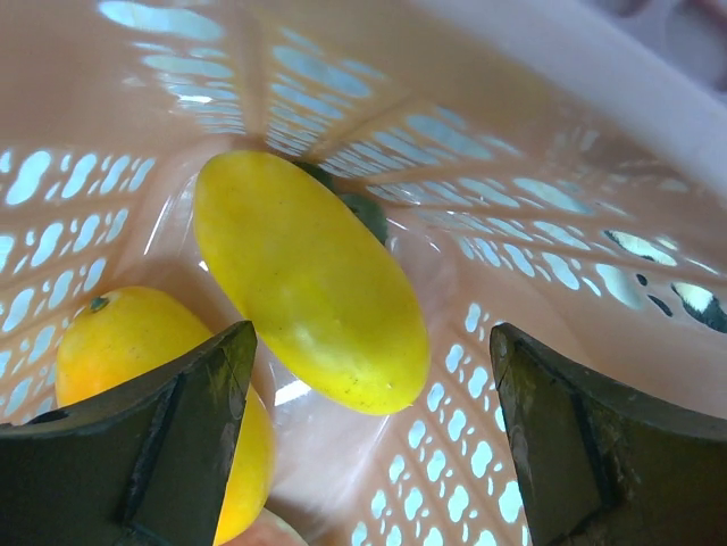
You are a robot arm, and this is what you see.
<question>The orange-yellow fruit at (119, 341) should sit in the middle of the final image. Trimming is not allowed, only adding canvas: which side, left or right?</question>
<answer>Left.</answer>
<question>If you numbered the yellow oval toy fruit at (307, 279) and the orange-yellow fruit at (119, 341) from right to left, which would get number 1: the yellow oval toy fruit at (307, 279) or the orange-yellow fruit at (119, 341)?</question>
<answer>The yellow oval toy fruit.</answer>
